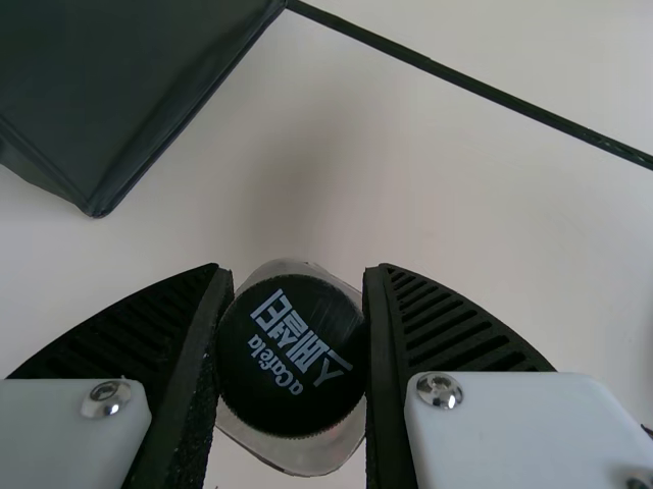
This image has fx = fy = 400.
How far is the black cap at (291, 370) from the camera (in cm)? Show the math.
Physical size ≈ 3.9 cm
Edge pixels: (291, 275), (291, 436)
Size in the image = 436 - 275 = 161 px
Distance = focal length · physical size / size in the image = 400 · 3.9 / 161 = 9.7 cm
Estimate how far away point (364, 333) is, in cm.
10.1
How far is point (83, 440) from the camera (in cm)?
6.0
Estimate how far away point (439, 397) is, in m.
0.067
